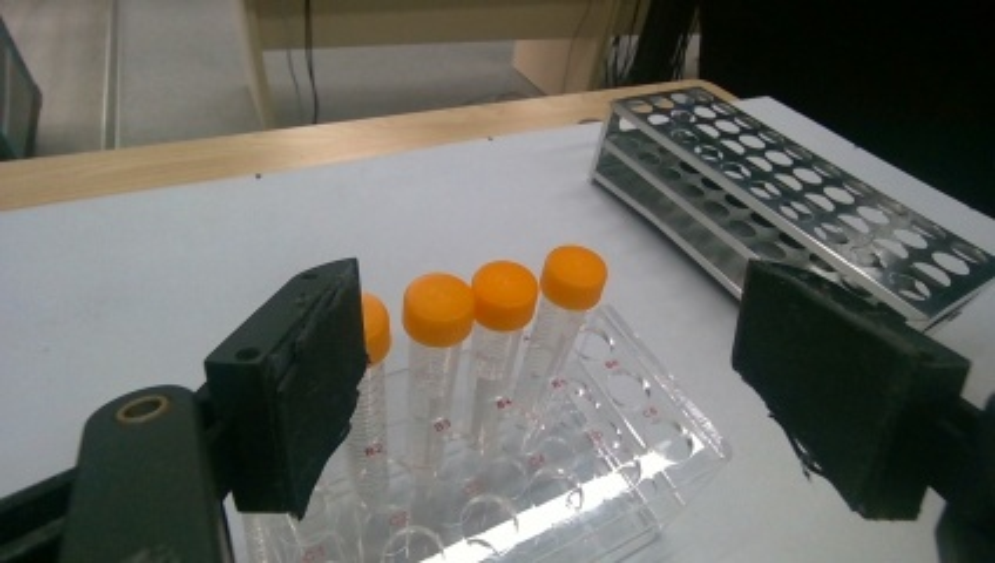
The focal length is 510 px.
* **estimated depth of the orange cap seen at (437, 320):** 14.2cm.
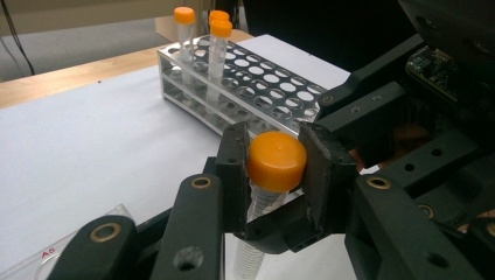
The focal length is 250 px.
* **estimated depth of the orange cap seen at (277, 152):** 9.5cm.
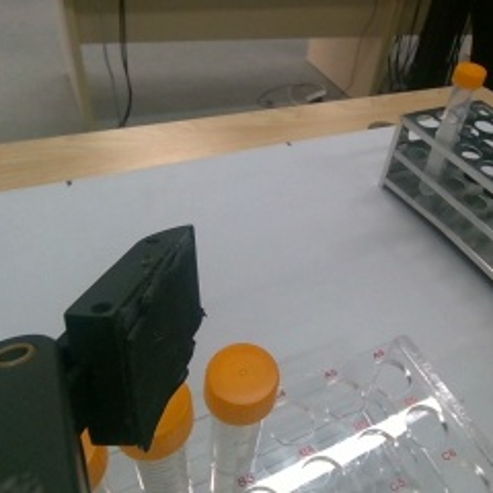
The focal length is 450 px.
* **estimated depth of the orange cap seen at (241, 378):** 12.2cm.
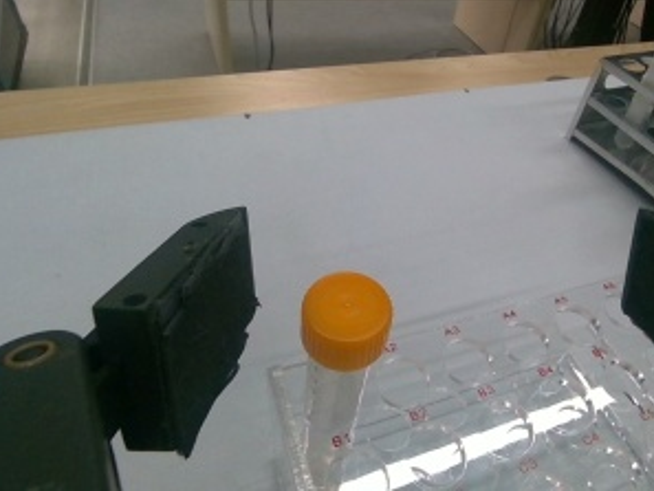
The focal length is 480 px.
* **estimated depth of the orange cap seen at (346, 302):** 10.9cm.
